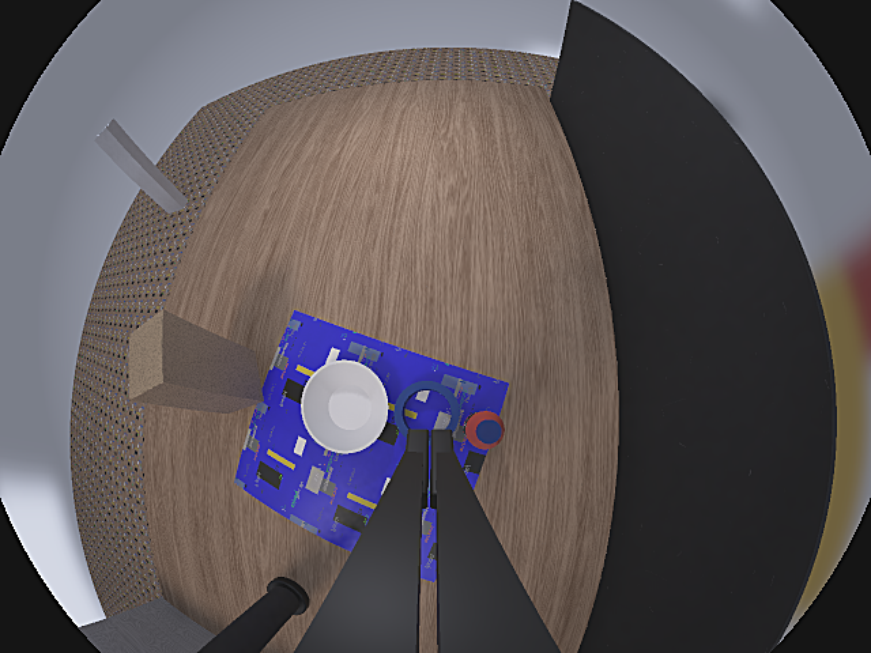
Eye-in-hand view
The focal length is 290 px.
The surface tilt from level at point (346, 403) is 0 degrees.
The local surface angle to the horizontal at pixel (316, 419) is 47 degrees.
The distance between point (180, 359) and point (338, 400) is 0.266 meters.
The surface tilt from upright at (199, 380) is 0 degrees.
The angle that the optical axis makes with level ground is 72 degrees.
